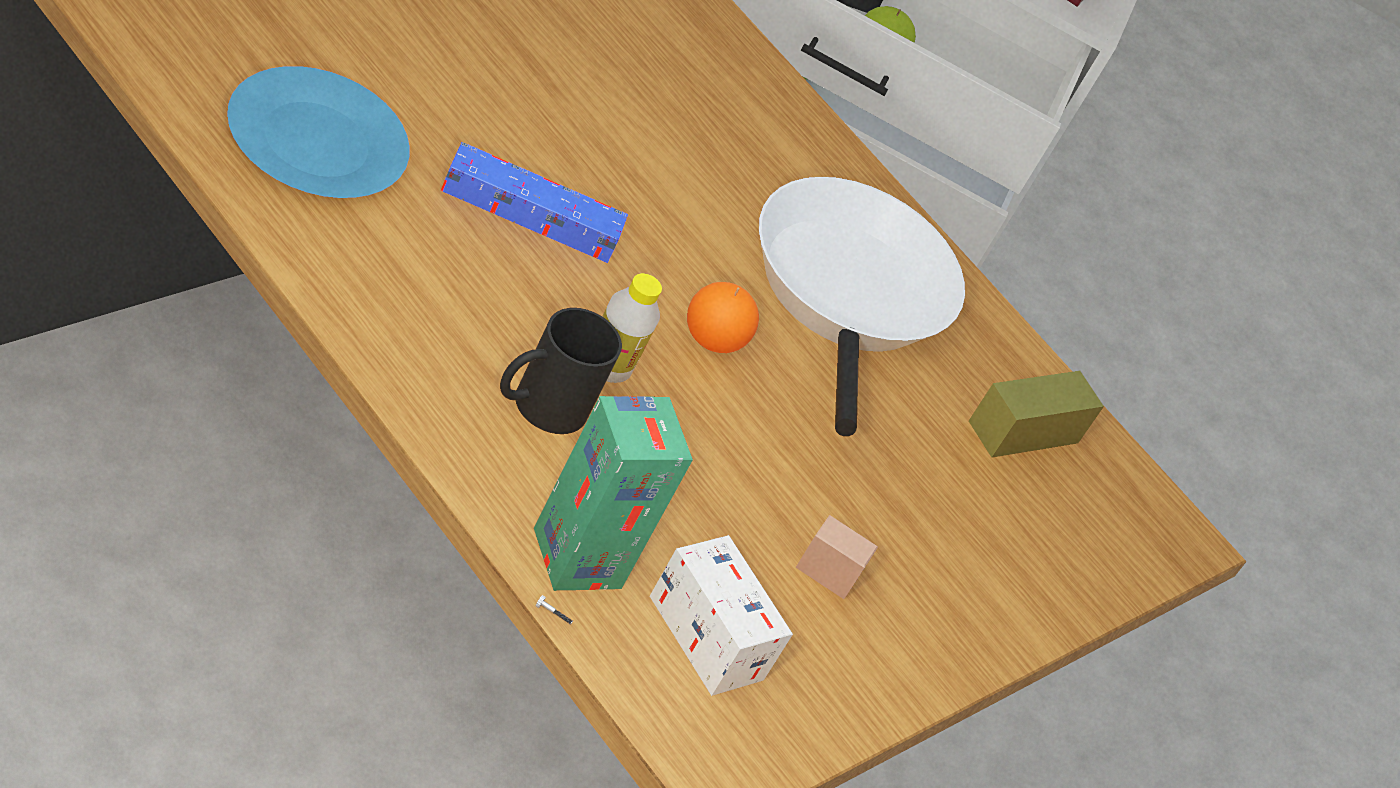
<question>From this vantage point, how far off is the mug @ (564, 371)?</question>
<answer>2.57 meters.</answer>
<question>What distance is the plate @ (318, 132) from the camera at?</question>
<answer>2.79 meters.</answer>
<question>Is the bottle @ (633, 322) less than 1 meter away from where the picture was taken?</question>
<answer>No.</answer>
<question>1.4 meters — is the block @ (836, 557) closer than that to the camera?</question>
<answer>No.</answer>
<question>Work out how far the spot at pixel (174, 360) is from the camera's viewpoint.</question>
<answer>3.73 meters.</answer>
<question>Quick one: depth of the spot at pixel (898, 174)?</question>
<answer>3.66 meters.</answer>
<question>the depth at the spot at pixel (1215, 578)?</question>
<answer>2.84 meters.</answer>
